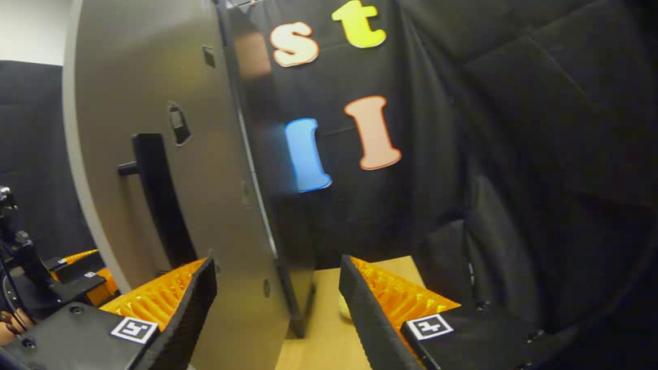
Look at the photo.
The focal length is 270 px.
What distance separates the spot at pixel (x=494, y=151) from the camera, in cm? 65.6 cm
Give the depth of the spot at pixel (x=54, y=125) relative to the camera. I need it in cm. 73.6 cm
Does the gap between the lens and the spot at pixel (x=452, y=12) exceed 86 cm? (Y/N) N
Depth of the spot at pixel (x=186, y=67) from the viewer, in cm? 23.4 cm
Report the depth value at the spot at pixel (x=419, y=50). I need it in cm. 82.6 cm
